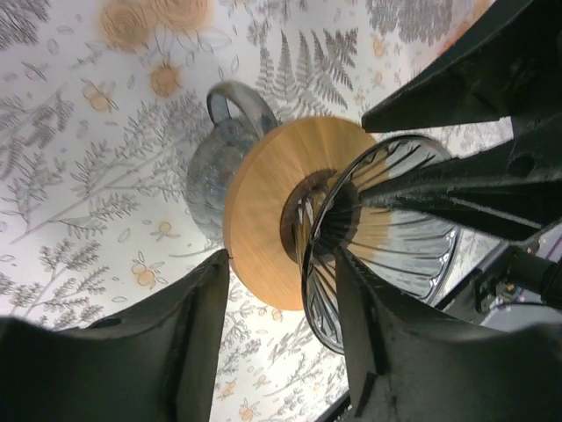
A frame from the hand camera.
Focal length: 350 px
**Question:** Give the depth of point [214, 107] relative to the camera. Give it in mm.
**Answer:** 258 millimetres

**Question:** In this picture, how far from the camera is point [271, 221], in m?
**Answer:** 0.187 metres

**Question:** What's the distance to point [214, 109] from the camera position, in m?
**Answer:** 0.259 metres

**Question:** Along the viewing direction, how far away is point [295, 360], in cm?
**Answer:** 38.2 centimetres

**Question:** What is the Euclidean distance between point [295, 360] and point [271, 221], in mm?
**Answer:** 253 millimetres

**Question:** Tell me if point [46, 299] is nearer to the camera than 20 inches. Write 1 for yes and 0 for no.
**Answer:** 1

